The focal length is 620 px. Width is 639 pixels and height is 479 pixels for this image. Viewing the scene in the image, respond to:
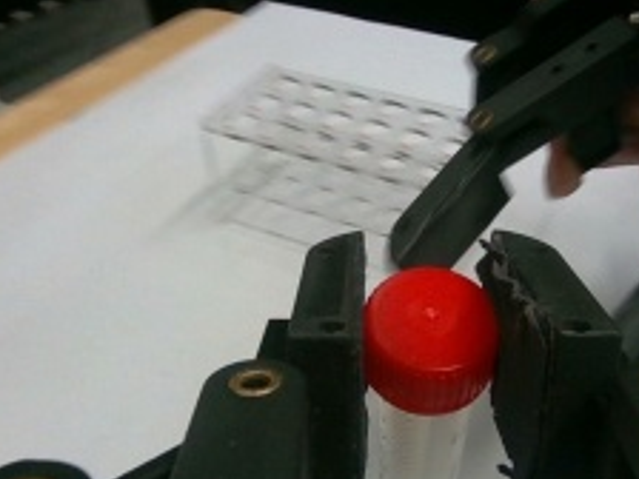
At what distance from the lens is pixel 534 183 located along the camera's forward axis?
41.2 cm

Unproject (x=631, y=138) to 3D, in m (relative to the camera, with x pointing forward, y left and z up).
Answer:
(0.203, -0.106, 0.034)

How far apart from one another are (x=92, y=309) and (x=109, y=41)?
209.0cm

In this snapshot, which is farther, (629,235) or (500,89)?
(629,235)

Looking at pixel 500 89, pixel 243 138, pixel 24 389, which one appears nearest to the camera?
pixel 500 89

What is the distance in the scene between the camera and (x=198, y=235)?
39.6 centimetres

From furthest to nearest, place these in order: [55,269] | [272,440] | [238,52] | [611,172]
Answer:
[238,52], [611,172], [55,269], [272,440]

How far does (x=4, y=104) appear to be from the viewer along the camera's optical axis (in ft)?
6.276

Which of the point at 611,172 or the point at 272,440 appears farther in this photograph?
the point at 611,172

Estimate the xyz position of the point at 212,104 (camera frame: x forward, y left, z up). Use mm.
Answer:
(524, 87, 111)

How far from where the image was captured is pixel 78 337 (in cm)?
33.6

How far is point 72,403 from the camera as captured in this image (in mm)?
304

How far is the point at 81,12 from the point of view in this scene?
243.3 centimetres

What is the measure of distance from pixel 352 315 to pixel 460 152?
0.104m

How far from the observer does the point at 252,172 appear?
1.295 feet

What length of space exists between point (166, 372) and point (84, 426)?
0.146 feet

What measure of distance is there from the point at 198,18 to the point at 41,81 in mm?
1503

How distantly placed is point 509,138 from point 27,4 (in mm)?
2568

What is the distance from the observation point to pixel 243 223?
1.307 feet

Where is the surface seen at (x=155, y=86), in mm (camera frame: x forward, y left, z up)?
(554, 141, 132)

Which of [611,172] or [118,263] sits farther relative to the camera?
[611,172]

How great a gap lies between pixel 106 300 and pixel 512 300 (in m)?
0.311

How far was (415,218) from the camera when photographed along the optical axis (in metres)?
0.166
